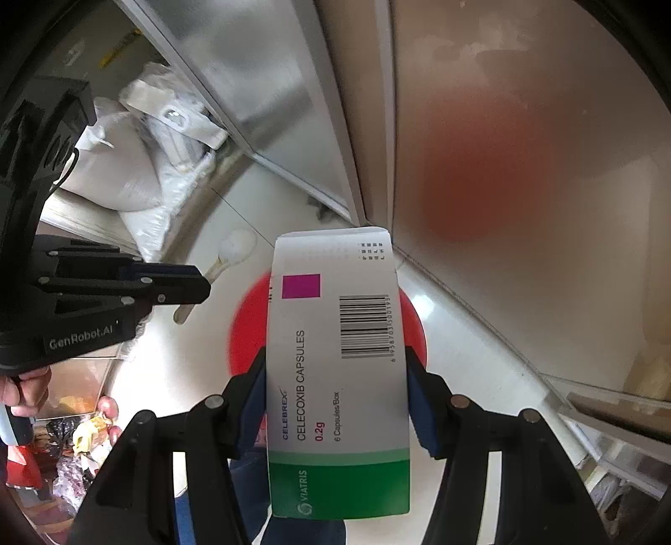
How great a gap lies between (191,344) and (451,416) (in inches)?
23.27

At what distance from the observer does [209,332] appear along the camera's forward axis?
0.51 meters

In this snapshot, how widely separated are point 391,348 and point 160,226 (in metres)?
0.49

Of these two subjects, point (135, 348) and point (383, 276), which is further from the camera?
point (135, 348)

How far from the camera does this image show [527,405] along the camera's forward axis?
36.5 centimetres

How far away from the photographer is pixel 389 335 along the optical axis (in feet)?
0.32

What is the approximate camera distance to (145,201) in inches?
14.54

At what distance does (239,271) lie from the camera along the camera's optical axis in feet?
1.71

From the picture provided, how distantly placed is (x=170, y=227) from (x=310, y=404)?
47.4 cm

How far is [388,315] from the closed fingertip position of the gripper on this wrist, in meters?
0.04

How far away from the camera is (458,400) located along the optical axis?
7.2 cm

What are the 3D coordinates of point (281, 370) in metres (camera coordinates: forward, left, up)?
(0.092, 0.022, -0.032)

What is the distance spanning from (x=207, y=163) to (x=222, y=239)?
0.19m

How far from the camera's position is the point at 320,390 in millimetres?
89

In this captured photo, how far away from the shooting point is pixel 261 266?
515 mm

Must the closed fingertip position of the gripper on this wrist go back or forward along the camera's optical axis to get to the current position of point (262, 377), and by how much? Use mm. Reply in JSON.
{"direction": "back", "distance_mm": 39}

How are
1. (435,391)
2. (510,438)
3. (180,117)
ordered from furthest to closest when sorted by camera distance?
(180,117) → (435,391) → (510,438)

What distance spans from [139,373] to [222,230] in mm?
464

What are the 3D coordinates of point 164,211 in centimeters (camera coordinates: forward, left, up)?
(39.5, 33.6, 14.4)

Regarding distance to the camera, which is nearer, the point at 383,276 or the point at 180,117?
the point at 383,276

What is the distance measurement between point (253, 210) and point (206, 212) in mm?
123

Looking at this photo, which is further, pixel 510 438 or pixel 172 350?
pixel 172 350

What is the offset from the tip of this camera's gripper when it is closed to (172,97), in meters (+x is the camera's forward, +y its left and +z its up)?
(0.135, 0.274, 0.346)

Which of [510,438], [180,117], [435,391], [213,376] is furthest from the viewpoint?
[213,376]

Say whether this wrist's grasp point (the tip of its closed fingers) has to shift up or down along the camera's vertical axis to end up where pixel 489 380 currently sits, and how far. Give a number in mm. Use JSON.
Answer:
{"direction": "down", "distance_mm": 138}

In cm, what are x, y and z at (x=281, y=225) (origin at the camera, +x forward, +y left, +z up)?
(52.0, 12.1, 12.8)

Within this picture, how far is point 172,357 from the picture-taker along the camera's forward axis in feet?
1.68
